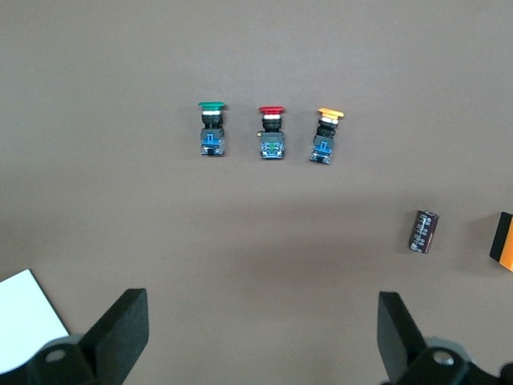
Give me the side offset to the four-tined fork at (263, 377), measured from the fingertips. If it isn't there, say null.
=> null
